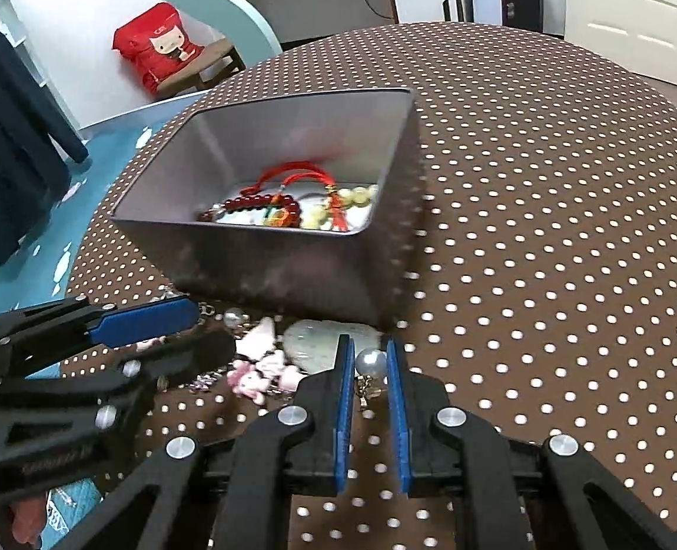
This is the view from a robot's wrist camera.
Question: camera to the spot at pixel [363, 289] distance pls
Answer in inches. A rough figure will do. Answer in JSON.
Answer: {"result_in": 5}

Question: From the camera's point of view, which is nearer: the spot at pixel [517, 165] or the spot at pixel [577, 232]? Answer in JSON.
Answer: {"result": "spot at pixel [577, 232]"}

Question: The spot at pixel [577, 232] is how far from the spot at pixel [422, 383], in inches? A rough figure will do. Answer in JSON.
Answer: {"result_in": 6}

Question: The spot at pixel [452, 337]: how much farther than the spot at pixel [397, 405], in inches? A rough figure will do. Answer in JSON.
Answer: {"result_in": 3}

Question: I'd like the distance from the camera to the spot at pixel [422, 383]. Answer in inches. A rough figure will do. Answer in JSON.
Answer: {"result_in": 4}

Question: Can you tell how far the spot at pixel [596, 41] is from the camera, in inches? A rough figure will do. Answer in JSON.
Answer: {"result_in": 51}

Question: If you measured straight from the spot at pixel [363, 289] to the spot at pixel [517, 165] with a ruler, what would you get, in inches? A rough figure will do. Answer in JSON.
Answer: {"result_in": 6}

